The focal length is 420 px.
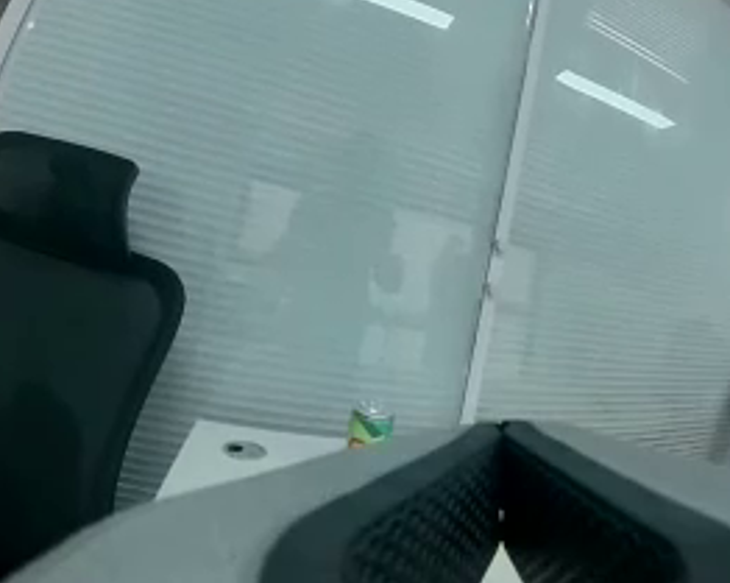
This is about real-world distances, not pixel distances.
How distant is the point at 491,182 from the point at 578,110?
12.53 inches

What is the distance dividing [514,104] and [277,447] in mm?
840

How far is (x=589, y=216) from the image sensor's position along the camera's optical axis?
2.941 feet

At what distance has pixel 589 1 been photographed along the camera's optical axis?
0.851 meters

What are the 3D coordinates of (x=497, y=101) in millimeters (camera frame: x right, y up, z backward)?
(280, 426, -845)

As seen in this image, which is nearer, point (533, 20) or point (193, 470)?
point (193, 470)

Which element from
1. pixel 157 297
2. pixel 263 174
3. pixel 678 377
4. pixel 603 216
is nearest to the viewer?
pixel 157 297

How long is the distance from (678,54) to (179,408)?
5.210ft

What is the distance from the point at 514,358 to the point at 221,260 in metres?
0.628

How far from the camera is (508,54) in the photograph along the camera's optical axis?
83.7cm

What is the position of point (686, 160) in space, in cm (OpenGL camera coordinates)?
(91.7, 36.9, -93.4)

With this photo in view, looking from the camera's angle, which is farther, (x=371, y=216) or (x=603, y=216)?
(x=603, y=216)

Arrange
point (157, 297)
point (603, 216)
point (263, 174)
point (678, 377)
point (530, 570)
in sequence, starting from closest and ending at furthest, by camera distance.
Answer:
point (530, 570)
point (157, 297)
point (263, 174)
point (603, 216)
point (678, 377)

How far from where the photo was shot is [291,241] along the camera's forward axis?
0.816m

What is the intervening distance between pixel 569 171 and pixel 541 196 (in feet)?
0.348

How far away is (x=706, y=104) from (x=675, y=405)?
3.173ft

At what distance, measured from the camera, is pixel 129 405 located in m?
0.638

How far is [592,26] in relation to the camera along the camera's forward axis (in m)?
0.858

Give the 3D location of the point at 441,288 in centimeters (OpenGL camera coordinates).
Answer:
(15.5, 0.4, -86.4)

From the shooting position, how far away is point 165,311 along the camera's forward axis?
0.670 meters

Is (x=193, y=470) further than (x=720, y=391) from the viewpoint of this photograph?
No

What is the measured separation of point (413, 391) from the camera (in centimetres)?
87.4

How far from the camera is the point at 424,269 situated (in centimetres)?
85.5
